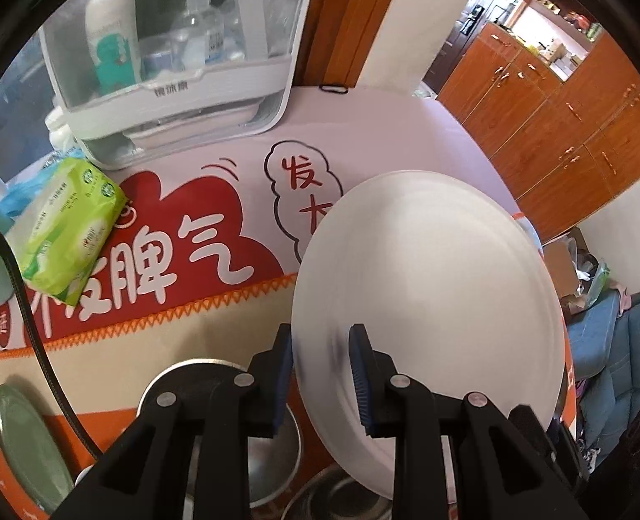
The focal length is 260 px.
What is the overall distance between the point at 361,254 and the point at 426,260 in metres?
0.051

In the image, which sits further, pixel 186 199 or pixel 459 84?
pixel 459 84

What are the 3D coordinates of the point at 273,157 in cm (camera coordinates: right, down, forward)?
(-5.3, -11.9, 27.8)

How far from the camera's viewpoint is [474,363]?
0.142m

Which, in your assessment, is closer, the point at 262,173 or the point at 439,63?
the point at 262,173

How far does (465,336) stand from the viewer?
0.490ft

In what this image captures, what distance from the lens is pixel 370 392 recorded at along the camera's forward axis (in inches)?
2.79

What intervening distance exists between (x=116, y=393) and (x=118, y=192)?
0.187 metres

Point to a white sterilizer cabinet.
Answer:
[173,67]

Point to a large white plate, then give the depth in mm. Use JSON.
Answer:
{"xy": [437, 285], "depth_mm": 158}

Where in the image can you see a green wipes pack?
(68,231)

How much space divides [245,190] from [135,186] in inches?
5.21

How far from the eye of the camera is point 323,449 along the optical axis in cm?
17.5

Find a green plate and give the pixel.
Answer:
(27, 444)

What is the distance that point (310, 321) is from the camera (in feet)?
0.378

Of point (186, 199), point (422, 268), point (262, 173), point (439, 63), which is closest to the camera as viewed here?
point (422, 268)

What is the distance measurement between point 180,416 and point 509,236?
0.240 m

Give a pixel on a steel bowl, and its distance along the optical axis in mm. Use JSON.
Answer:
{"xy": [272, 465], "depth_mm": 127}

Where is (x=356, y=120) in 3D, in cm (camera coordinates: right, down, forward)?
(5.4, -20.8, 34.2)

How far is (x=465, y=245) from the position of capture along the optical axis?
0.559 ft

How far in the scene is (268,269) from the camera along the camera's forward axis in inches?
8.93

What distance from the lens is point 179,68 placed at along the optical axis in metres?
0.157
